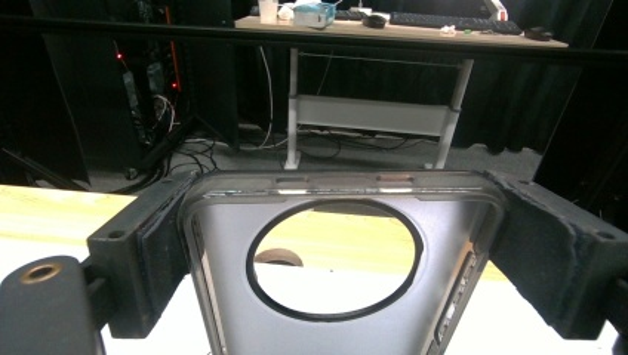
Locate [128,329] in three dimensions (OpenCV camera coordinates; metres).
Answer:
(-0.041, 0.034, 0.070)

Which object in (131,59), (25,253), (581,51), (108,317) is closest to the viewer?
(108,317)

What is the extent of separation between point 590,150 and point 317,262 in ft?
3.706

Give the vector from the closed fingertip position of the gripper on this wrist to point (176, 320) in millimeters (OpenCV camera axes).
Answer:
(-106, 95, 116)

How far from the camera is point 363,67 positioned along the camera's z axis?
155.9 cm

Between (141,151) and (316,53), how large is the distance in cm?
95.4

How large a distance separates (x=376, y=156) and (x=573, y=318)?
1866 millimetres

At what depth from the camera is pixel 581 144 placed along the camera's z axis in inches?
39.47

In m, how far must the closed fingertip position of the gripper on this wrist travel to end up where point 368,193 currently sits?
0.034

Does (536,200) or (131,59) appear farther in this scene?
(131,59)

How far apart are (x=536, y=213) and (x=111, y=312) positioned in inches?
3.84

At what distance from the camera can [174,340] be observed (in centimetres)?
21.6

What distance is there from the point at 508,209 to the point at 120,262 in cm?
9.2

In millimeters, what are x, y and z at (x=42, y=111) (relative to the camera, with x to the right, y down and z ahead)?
(-975, -237, 1151)

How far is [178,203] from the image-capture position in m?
0.078

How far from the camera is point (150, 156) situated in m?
1.575

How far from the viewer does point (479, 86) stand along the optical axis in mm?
1838

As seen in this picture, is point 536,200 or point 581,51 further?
point 581,51

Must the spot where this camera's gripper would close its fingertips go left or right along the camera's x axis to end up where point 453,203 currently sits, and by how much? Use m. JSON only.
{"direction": "right", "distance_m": 0.027}

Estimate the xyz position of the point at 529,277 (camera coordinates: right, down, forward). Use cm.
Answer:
(5.4, 2.5, 7.9)

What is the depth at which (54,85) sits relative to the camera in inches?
43.16

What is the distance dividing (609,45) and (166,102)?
1785mm

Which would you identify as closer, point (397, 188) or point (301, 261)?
point (397, 188)

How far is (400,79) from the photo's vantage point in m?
1.577

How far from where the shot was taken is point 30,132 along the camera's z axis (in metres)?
1.198

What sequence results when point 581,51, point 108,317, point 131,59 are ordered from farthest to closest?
point 131,59
point 581,51
point 108,317

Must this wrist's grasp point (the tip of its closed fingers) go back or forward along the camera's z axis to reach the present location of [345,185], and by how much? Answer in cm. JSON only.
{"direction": "back", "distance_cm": 3.3}
